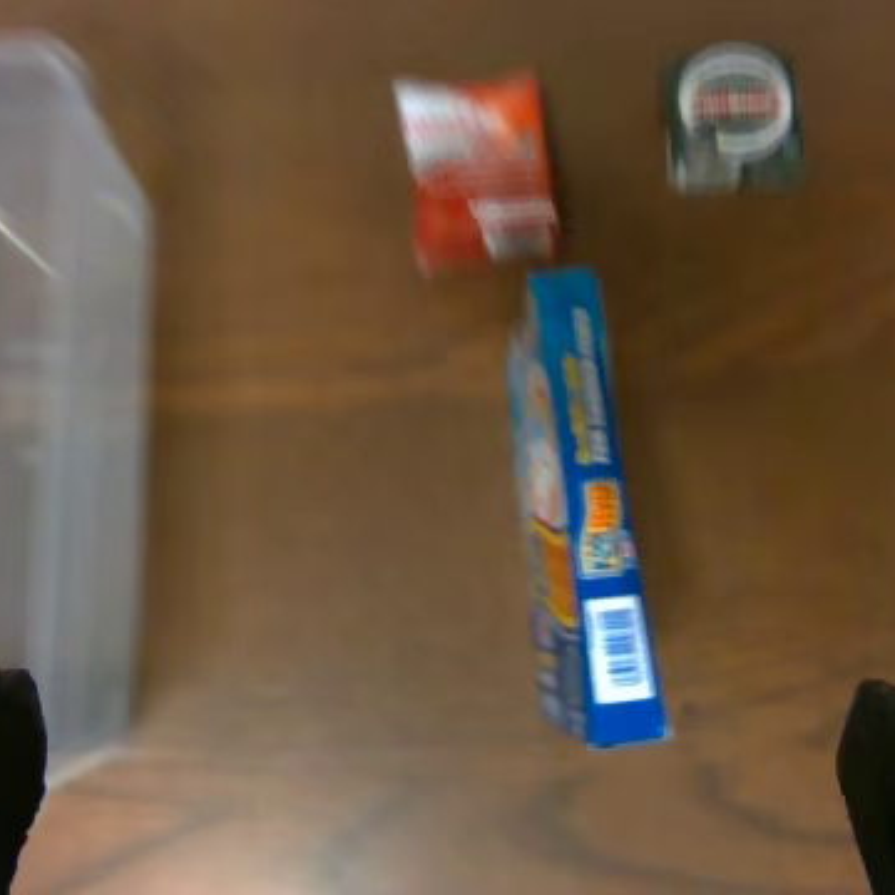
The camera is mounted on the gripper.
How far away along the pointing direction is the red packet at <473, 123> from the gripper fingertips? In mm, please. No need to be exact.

The remaining forward travel before the fingers are even with the red packet at <473, 123> is 348 mm.

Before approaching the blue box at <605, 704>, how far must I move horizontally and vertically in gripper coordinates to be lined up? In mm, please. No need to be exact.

To line the gripper up with the blue box at <605, 704> in its own frame, it should move 54 mm right and 118 mm down.

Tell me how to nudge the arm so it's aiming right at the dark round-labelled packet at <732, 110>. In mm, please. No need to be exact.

Depth aside, aligning with the dark round-labelled packet at <732, 110> needs a move of 140 mm right and 57 mm up.

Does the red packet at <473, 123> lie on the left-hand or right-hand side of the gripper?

To center on the red packet at <473, 123>, the arm must translate right.

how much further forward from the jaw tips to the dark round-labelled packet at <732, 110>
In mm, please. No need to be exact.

The approach depth from the fingertips to the dark round-labelled packet at <732, 110> is about 354 mm.

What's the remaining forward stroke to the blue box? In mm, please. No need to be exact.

To be level with the blue box, the gripper must still advance 135 mm.

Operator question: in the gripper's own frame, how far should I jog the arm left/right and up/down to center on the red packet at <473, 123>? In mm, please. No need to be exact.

To center the red packet at <473, 123> on the tool axis, the gripper moves 14 mm right and 51 mm up.

